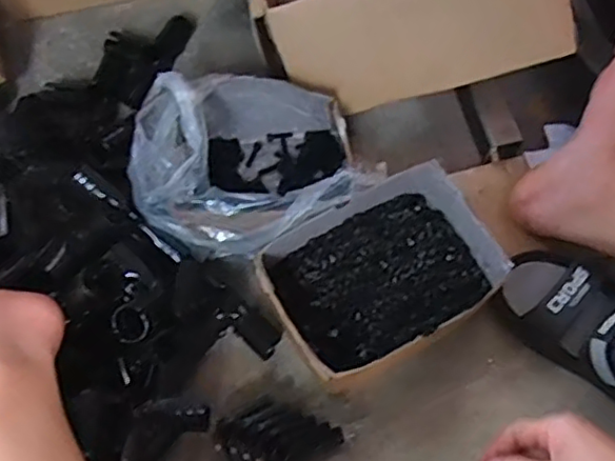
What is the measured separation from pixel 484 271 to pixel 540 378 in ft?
0.41

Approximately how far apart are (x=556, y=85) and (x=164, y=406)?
571 mm

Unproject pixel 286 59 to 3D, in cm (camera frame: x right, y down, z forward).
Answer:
(-2.3, -18.9, 70.3)

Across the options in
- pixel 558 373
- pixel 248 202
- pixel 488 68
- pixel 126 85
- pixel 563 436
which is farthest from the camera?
pixel 126 85

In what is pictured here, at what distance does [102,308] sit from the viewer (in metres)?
0.59

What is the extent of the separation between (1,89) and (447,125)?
54.1 centimetres

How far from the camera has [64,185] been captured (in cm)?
61.5

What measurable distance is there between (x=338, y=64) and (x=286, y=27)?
0.07 meters

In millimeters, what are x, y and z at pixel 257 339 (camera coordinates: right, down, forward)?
(-51, 110, 645)

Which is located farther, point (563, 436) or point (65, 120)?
point (65, 120)

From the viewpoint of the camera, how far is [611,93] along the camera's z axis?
65.0 centimetres

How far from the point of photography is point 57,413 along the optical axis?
50.2 cm

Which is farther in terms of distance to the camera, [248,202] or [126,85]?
[126,85]

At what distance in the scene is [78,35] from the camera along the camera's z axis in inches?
32.80

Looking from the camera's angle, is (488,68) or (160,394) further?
(488,68)

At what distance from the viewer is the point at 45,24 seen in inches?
32.94

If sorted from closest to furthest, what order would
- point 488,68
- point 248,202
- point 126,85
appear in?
1. point 248,202
2. point 488,68
3. point 126,85

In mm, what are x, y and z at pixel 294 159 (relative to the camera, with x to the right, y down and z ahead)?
(-15, -82, 739)

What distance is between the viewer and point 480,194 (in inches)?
28.69

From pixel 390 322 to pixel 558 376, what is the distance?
184 millimetres

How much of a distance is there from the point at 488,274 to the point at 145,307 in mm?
334

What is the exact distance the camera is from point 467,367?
65.4 cm

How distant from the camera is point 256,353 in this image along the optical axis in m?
0.65
